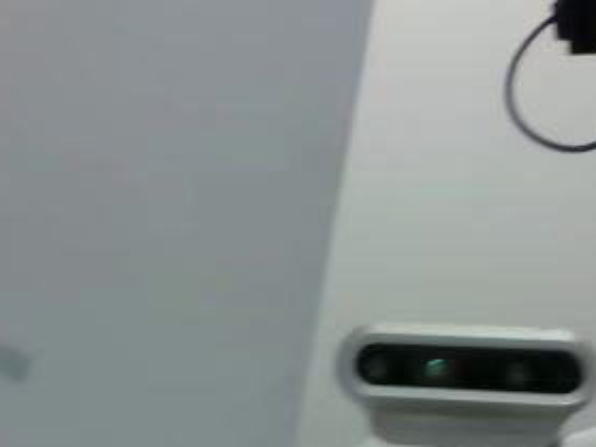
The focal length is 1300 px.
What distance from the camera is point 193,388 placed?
2.839ft

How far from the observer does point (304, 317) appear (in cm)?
87.7

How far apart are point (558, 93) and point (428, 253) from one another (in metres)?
0.282

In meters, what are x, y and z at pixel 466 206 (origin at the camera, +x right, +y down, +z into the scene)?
(0.238, -0.023, 1.919)

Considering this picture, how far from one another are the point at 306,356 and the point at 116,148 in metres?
0.189

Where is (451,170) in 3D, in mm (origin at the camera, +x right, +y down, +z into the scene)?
(217, -75, 1924)

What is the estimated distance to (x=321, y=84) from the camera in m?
0.892

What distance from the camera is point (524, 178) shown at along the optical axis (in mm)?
1941

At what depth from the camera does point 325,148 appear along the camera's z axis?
0.889 meters

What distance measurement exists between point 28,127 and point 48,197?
4.9cm

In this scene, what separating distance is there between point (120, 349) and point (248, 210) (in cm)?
12.7

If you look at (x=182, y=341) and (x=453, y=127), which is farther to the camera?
(x=453, y=127)

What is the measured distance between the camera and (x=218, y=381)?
0.868 meters

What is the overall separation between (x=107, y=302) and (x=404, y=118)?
111.7 cm

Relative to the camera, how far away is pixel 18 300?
86.1cm

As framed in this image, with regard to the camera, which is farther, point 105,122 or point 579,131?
point 579,131

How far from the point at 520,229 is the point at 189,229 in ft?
3.682

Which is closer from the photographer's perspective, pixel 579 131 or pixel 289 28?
pixel 289 28

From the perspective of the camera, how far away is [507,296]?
1920 mm

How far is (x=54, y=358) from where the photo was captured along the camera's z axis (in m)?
0.859

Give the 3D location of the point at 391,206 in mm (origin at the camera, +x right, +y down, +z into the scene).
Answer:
(134, -24, 1915)
